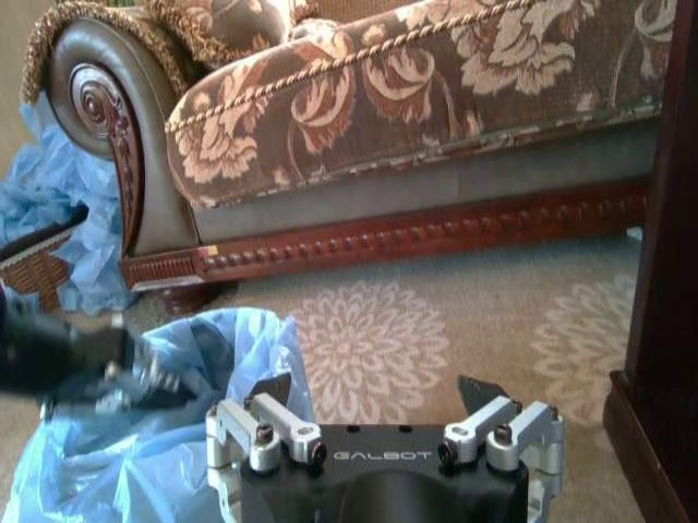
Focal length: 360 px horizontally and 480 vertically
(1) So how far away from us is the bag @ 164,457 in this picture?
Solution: About 24.7 cm.
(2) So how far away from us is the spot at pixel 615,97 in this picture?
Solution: About 59.8 cm.
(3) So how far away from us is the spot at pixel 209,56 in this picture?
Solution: About 83.6 cm.
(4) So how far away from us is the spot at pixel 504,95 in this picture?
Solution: About 62.9 cm.
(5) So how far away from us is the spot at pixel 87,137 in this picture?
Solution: About 88.4 cm.
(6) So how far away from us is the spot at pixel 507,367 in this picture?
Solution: About 64.5 cm.
